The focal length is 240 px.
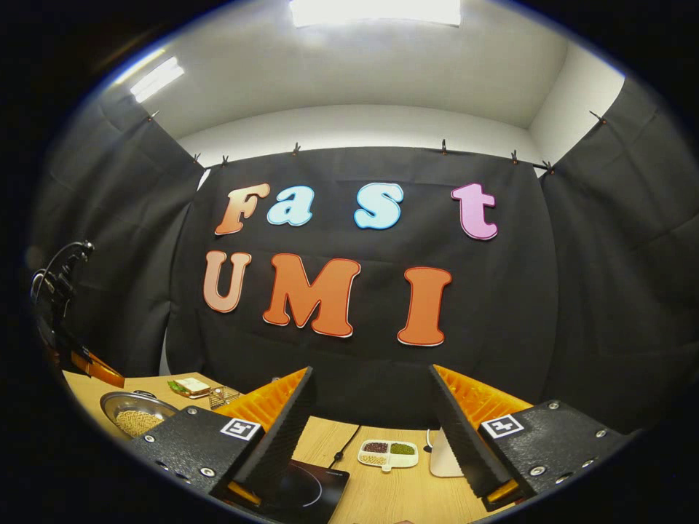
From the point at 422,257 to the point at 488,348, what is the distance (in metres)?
0.386

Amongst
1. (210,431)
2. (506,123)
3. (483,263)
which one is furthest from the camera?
(506,123)

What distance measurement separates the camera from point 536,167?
74.3cm

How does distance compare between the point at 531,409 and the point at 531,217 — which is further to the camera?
the point at 531,217

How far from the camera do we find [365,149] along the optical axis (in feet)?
2.774

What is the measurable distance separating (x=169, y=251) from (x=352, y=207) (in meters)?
0.893

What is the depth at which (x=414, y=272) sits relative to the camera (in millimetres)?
682

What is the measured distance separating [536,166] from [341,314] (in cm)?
104.4

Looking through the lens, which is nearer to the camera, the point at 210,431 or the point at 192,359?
the point at 210,431

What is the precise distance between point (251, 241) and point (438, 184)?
71.2 centimetres

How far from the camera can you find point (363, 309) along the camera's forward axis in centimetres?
69.5

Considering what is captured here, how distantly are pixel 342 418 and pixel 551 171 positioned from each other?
4.422ft

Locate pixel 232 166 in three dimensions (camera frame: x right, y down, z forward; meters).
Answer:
(-0.589, -0.560, 1.018)

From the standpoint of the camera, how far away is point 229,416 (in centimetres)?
6.3

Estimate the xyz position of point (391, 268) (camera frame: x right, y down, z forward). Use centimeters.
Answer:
(12.4, 1.8, 70.0)

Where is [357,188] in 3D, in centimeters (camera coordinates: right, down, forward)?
(2.4, -29.3, 79.9)

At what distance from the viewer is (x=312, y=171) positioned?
0.879m

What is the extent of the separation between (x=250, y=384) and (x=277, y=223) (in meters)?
0.693

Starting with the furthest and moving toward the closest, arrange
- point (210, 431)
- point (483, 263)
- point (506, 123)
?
point (506, 123)
point (483, 263)
point (210, 431)

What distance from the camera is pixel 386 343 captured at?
65.9 cm

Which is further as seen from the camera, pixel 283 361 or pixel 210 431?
pixel 283 361

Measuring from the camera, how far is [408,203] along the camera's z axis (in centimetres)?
74.4

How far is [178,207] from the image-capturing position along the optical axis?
3.140 ft
